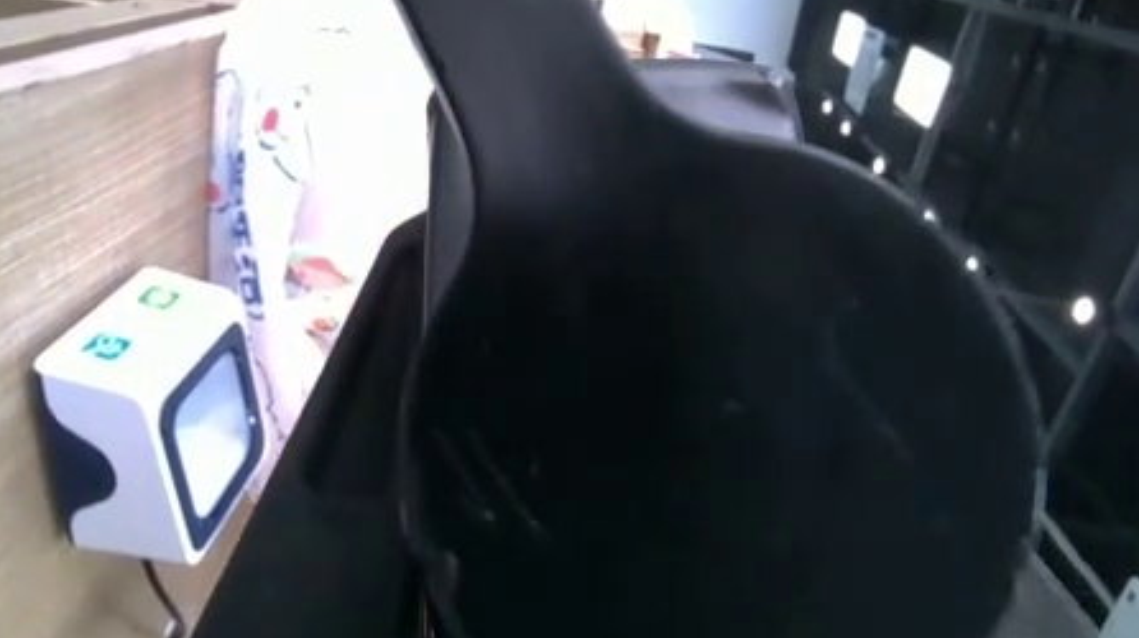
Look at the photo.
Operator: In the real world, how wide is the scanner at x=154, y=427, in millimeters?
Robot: 109
